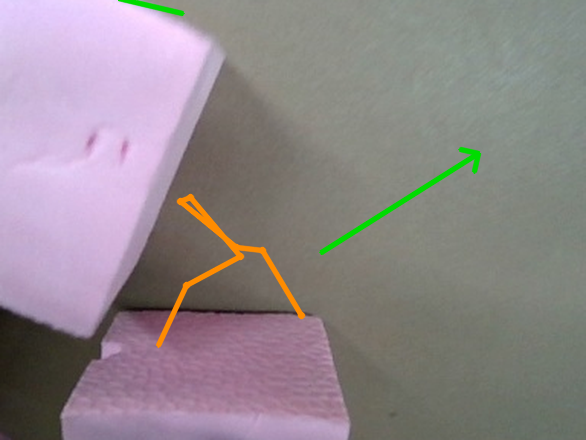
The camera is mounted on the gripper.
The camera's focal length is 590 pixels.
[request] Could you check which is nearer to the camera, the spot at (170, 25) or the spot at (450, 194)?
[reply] the spot at (170, 25)
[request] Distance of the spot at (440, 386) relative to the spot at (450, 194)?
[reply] roughly 6.0 centimetres
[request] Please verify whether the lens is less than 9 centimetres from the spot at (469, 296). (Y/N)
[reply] N
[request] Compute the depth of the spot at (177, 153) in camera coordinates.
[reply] roughly 12.8 centimetres
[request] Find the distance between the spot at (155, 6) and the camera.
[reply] roughly 15.7 centimetres
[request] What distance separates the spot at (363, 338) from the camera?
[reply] roughly 18.0 centimetres
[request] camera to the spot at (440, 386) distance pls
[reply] roughly 18.5 centimetres
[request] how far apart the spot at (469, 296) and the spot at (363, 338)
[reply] roughly 3.4 centimetres
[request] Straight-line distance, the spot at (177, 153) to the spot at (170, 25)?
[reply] roughly 3.2 centimetres
